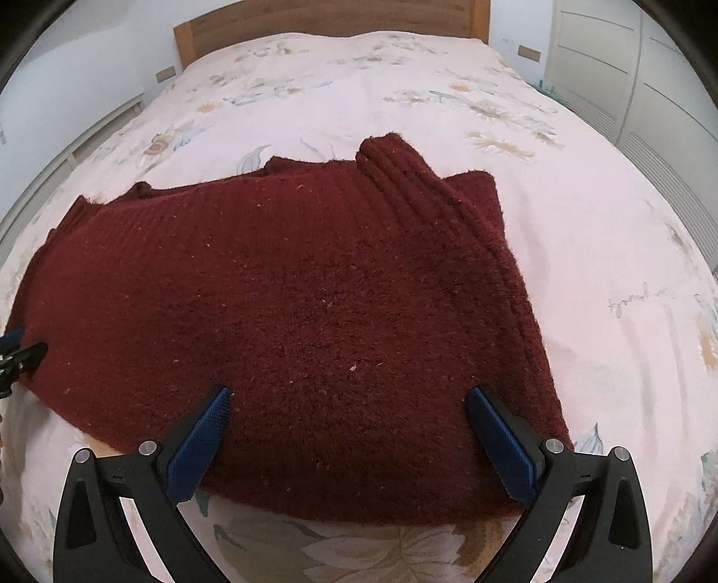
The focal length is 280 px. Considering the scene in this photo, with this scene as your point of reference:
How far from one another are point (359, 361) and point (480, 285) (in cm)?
6.4

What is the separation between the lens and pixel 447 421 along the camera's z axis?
95 mm

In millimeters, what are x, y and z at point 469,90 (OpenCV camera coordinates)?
(244, -462, 420)

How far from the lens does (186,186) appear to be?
8.62 inches

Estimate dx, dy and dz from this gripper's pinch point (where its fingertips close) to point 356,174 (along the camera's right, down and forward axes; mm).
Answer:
(0, -122, 35)

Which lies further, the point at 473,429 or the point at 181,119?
the point at 181,119

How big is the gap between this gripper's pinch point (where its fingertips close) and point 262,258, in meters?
0.077

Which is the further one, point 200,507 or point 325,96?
point 325,96

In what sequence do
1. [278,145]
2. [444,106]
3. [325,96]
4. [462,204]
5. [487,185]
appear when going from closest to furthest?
[462,204] < [487,185] < [278,145] < [444,106] < [325,96]

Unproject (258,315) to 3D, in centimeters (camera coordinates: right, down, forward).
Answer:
(-4.3, 0.4, 11.8)

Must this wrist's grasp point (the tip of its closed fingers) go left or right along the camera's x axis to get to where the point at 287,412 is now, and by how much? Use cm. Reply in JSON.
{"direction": "left", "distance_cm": 2.6}

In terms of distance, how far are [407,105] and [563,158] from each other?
234mm

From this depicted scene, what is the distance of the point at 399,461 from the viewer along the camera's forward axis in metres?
0.089

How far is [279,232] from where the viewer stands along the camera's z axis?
0.139 m

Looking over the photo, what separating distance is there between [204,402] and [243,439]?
21 millimetres

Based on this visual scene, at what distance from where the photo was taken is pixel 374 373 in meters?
0.104

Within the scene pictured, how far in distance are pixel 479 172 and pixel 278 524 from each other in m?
0.234

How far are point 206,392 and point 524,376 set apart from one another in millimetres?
133

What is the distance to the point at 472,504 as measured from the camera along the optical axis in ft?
0.266

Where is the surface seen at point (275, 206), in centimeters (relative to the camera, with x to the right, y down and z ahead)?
(-4.6, -5.8, 14.9)

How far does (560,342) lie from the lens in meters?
0.127

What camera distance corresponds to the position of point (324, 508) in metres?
0.085

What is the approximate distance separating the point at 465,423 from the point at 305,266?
3.86 inches

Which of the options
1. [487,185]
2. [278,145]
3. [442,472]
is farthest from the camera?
[278,145]

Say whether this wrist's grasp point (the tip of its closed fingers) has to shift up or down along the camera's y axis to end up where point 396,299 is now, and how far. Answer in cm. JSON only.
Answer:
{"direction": "up", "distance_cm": 4.0}

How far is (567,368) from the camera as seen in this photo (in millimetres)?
118

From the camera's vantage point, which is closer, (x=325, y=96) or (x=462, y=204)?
(x=462, y=204)
